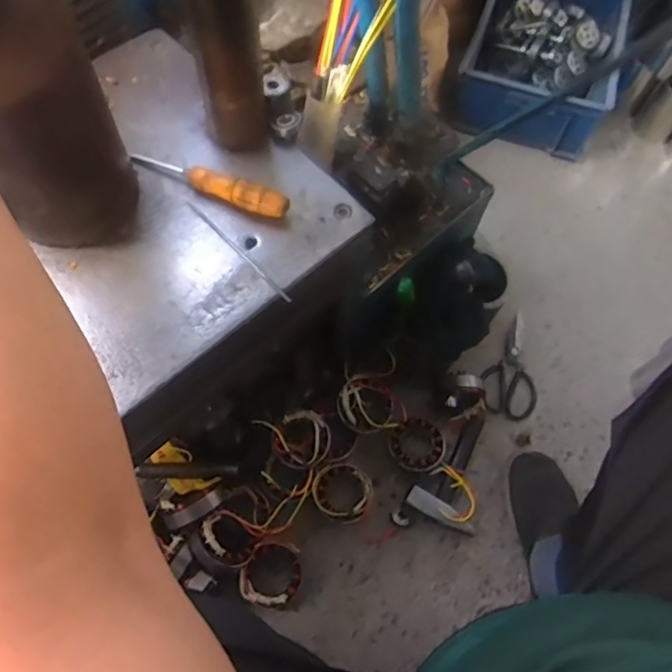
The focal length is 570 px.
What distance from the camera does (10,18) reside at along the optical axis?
357 millimetres

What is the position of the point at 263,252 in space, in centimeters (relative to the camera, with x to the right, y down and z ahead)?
(-7.3, -8.5, 57.5)

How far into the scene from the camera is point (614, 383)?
3.366 feet

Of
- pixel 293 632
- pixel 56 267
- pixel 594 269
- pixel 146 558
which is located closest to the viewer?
pixel 146 558

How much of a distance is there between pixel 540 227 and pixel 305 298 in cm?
60.8

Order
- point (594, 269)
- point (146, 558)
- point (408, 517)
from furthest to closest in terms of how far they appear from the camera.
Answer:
1. point (594, 269)
2. point (408, 517)
3. point (146, 558)

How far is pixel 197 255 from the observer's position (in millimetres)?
568

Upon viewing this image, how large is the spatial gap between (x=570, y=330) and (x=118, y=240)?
81.2 centimetres

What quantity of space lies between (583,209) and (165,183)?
885mm

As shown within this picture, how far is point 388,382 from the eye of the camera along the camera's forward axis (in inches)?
37.21

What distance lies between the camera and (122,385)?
50.4 cm

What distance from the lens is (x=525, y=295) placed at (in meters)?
1.090

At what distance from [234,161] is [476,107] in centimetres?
71.5

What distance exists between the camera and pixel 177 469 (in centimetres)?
81.5

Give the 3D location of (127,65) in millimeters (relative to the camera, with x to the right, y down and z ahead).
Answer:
(-244, -316, 667)

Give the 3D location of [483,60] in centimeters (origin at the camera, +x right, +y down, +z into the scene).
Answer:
(31.5, -58.8, 121.6)

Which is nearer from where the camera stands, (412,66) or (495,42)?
(412,66)

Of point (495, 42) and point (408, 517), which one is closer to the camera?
point (408, 517)

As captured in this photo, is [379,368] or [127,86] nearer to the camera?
[127,86]

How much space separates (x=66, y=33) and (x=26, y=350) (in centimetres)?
31.1

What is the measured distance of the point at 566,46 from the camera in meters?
1.199

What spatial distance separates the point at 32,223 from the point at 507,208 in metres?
0.878

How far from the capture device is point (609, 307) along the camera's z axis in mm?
1102
